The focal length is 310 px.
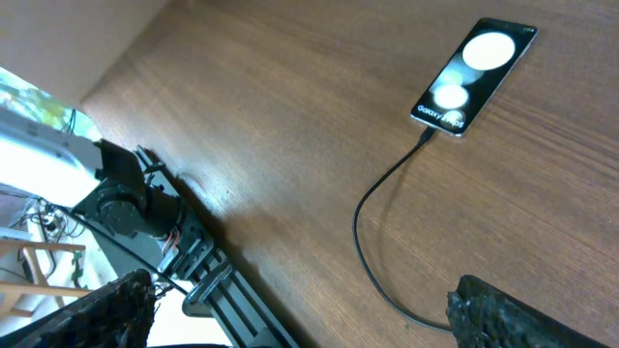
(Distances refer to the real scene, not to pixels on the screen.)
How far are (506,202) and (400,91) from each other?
19.2cm

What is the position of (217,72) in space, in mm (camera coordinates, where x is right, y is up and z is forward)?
(-174, 196, 609)

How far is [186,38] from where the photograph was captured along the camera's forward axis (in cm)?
71.2

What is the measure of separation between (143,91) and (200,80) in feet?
0.55

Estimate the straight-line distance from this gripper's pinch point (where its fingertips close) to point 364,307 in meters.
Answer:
0.27

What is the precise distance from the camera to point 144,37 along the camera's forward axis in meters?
0.80

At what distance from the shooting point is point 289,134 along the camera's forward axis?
47.2cm

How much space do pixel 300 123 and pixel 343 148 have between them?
0.09m

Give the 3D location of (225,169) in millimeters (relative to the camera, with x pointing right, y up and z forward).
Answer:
(-128, 5, 496)

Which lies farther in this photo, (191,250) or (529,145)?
(191,250)

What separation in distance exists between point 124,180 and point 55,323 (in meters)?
0.32

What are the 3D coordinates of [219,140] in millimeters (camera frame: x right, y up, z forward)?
(-148, 54, 529)

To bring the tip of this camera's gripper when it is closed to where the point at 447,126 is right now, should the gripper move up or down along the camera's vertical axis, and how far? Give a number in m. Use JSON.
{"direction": "up", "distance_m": 0.091}

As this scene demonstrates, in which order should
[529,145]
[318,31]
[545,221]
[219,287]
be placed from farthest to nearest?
[318,31], [219,287], [529,145], [545,221]

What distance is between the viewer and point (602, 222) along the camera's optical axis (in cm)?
28.4

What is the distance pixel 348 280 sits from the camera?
35.3cm

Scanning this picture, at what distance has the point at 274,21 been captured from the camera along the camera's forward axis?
604 millimetres

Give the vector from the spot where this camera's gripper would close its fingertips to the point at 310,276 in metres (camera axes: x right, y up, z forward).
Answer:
(0.005, -0.089, 0.278)

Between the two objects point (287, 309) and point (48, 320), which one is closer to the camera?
point (48, 320)

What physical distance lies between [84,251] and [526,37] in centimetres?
169.3

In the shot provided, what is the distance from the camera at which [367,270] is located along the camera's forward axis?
34.8 centimetres

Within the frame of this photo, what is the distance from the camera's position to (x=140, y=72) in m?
0.73

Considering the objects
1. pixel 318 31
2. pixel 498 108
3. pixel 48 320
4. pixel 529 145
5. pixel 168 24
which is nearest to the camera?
pixel 48 320

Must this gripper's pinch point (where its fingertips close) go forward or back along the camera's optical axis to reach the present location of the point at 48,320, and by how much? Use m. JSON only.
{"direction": "back", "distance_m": 0.032}

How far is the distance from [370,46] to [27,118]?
429 millimetres

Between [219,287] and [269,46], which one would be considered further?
[269,46]

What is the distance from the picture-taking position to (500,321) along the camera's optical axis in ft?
0.24
